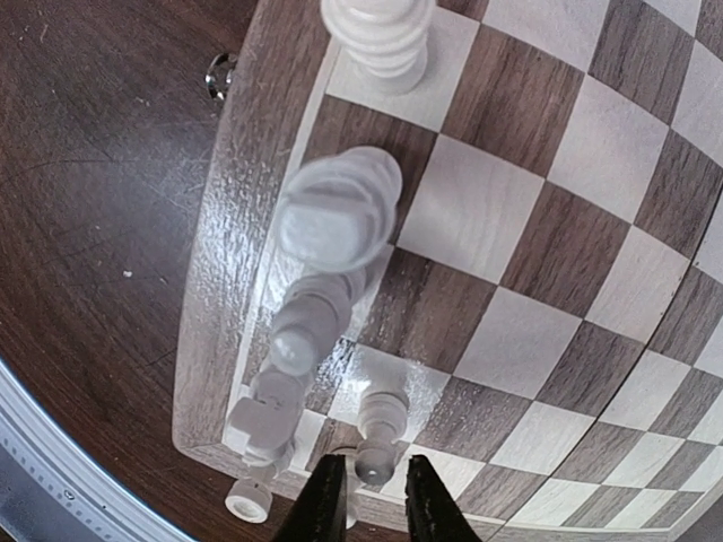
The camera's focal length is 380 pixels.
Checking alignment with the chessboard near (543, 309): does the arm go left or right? right
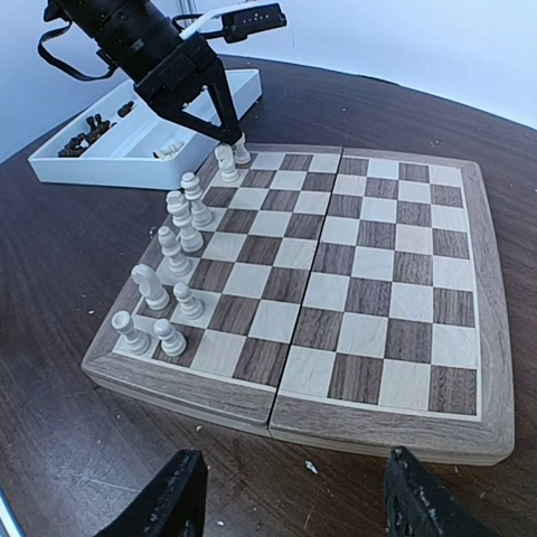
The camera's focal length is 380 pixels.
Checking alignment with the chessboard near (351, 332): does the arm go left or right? right
